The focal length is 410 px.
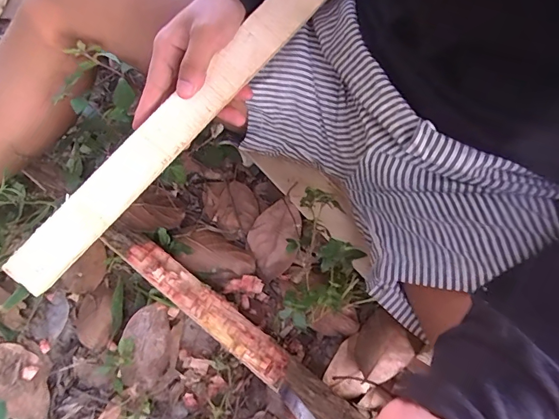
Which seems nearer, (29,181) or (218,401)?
(218,401)

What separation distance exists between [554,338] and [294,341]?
256mm

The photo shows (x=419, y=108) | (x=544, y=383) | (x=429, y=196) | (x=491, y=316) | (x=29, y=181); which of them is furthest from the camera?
(x=29, y=181)

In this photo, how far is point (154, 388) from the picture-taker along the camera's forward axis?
1.351ft

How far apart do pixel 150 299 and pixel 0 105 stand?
25.7cm

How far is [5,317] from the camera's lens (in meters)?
0.402

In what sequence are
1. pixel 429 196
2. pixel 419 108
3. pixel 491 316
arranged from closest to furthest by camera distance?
pixel 491 316 → pixel 419 108 → pixel 429 196

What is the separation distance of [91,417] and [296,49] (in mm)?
409

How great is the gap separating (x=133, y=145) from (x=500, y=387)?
0.299m

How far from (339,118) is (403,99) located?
8.3 cm

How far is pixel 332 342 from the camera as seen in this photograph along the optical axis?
466 millimetres

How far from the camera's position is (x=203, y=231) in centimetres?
49.1

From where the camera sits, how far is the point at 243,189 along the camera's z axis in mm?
524

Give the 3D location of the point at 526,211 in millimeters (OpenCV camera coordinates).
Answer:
(189, 0, 343)

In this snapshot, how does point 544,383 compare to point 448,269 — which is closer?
point 544,383

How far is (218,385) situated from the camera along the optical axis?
0.435m

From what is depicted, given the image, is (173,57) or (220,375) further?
(220,375)

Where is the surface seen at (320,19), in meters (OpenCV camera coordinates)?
(0.037, -0.182, 0.387)

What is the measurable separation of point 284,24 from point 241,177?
0.217 metres

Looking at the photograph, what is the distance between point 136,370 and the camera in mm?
408

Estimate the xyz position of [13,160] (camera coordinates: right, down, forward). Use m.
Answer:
(-0.298, -0.055, 0.427)

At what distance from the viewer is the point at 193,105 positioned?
34.7 cm

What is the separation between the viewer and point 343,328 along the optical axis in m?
0.465
